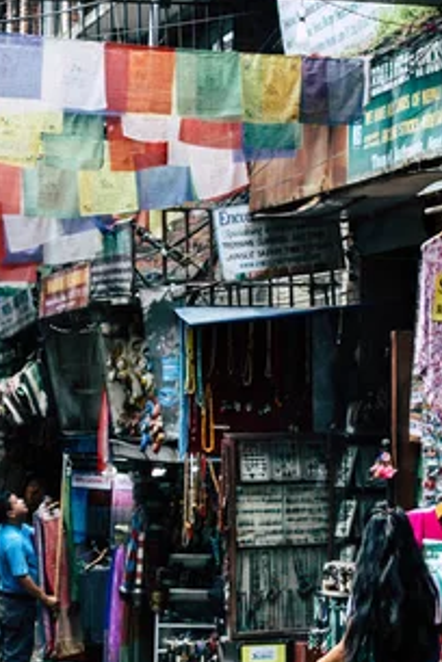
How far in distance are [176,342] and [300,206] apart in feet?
4.78

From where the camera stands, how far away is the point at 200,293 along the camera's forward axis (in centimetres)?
1470

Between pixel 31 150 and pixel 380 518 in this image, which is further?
pixel 31 150

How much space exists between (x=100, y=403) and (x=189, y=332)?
12.6 feet

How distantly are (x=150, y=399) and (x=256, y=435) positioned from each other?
8.03ft

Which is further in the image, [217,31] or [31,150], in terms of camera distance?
[217,31]

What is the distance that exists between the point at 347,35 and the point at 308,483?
11.1 feet

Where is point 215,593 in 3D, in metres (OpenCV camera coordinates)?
(-0.04, 2.08, 13.31)

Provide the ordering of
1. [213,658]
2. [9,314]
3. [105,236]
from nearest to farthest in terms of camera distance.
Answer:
1. [213,658]
2. [105,236]
3. [9,314]

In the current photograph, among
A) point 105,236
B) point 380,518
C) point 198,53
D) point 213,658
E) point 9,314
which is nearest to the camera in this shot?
point 380,518

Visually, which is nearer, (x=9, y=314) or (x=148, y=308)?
(x=148, y=308)

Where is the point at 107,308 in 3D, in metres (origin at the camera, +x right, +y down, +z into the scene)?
(-1.09, -0.22, 16.21)

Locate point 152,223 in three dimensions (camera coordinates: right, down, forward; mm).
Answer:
(-693, -1084, 17262)

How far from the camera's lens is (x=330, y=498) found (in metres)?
13.2

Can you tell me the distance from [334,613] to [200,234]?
18.8ft

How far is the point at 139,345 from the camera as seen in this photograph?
16031mm

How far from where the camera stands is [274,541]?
1292cm

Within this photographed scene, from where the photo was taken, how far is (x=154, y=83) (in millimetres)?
10886

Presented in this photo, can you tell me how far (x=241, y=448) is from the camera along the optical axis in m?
12.8

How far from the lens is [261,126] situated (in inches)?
469

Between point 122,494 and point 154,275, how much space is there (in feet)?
6.87

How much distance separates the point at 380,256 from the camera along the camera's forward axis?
1360 centimetres

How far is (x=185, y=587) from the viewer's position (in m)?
13.6
